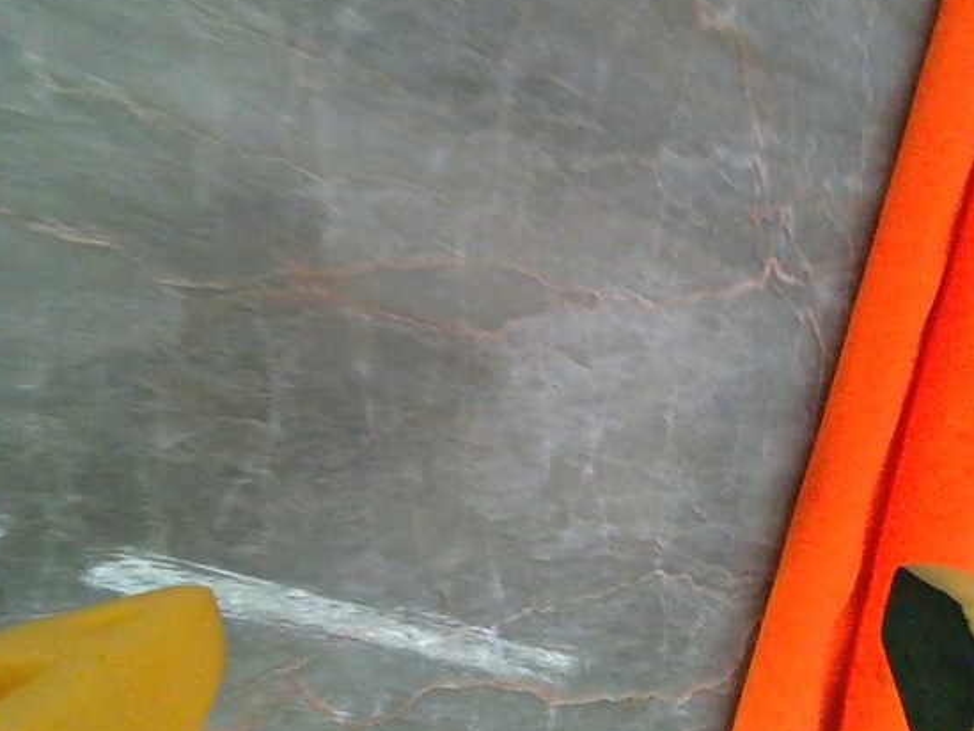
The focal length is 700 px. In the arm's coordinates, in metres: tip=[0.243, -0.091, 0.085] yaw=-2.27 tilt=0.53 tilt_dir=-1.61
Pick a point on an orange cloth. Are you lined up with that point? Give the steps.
Orange cloth: pixel (966, 449)
Going straight down, the gripper lands at: (414, 454)
Offset right in the picture ≈ 0.161 m
Offset up in the picture ≈ -0.014 m
Picture right, in the arm's axes = (cos(yaw), sin(yaw)) = (cos(-2.27), sin(-2.27)) = (-0.644, -0.765)
Picture up, in the arm's axes = (-sin(yaw), cos(yaw)) = (0.765, -0.644)
Move = offset right × picture right + offset up × picture up = 0.161 × (-0.644, -0.765) + (-0.014) × (0.765, -0.644) = (-0.114, -0.114) m
New position = tip + move = (0.243, -0.091) + (-0.114, -0.114) = (0.129, -0.205) m
Length of the move = √((-0.114)² + (-0.114)²) = 0.161 m
Lined up (within 0.02 m)? 0.161 ≥ 0.02, so no
